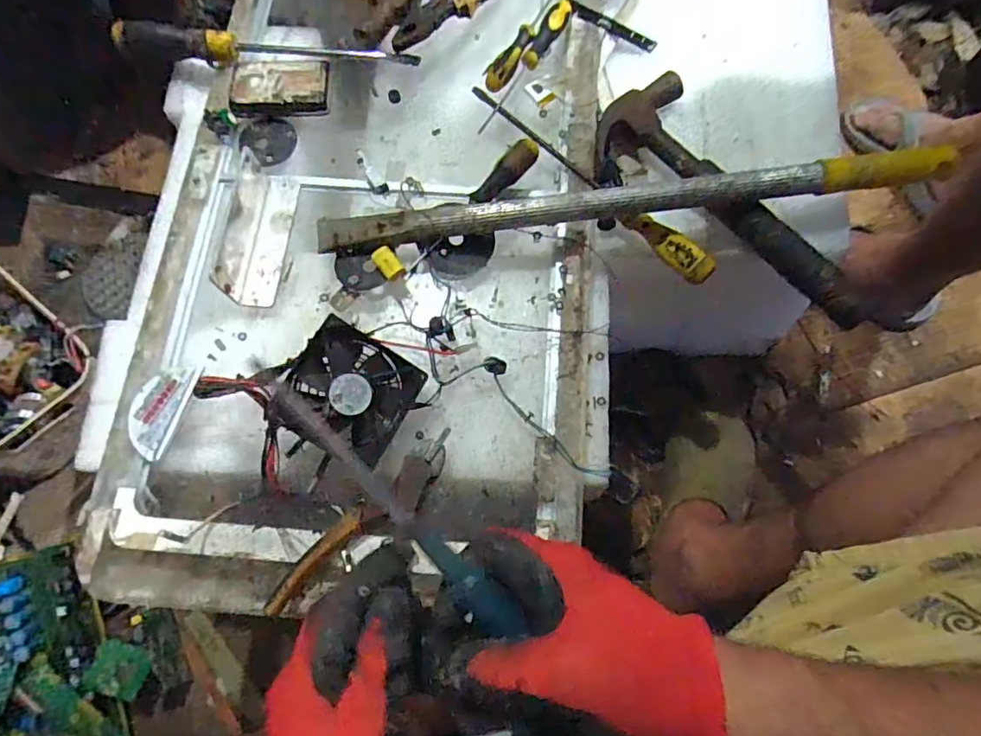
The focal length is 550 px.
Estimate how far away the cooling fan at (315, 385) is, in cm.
43.6
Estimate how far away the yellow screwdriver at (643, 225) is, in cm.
51.4
